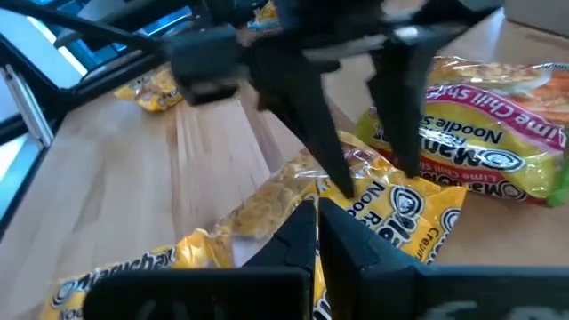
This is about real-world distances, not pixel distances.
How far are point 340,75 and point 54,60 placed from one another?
0.578m

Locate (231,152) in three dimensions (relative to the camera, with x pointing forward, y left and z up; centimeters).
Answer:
(29.7, 6.0, 0.8)

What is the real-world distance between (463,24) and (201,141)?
0.265 m

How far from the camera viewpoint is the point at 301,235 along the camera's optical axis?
0.073 m

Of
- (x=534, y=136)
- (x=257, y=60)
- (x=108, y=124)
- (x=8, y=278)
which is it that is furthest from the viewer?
(x=108, y=124)

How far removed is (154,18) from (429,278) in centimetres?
94.0

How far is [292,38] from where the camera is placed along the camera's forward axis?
14.5 centimetres

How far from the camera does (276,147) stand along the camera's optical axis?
0.278 metres

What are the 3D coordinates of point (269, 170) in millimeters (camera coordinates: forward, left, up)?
(260, 18, -9)

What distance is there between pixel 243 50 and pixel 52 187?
387mm

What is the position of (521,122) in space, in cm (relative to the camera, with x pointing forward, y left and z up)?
(16.9, -13.7, 2.2)

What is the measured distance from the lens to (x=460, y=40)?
0.968 ft

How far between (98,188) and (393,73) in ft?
1.121

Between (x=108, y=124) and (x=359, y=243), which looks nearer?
(x=359, y=243)

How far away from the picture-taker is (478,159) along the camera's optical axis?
6.38 inches

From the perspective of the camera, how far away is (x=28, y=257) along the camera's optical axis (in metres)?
0.291

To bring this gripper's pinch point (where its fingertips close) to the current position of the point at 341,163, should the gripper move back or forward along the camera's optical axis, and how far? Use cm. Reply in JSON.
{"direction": "forward", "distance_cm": 4.3}

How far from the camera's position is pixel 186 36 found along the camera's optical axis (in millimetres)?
132

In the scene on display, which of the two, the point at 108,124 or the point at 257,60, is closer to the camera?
the point at 257,60

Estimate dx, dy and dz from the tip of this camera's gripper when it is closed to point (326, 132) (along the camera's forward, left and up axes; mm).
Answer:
(40, -8, 32)

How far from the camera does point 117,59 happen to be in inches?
23.83

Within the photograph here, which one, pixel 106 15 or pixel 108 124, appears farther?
pixel 106 15

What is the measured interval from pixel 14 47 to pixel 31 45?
40mm

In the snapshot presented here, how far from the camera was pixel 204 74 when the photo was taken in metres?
0.128

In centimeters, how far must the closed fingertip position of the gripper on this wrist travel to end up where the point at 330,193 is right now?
7.2

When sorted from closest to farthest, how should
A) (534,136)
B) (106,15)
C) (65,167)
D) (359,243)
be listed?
(359,243), (534,136), (65,167), (106,15)

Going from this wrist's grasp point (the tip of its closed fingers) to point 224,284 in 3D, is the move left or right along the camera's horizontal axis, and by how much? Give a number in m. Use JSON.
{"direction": "left", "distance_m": 0.019}
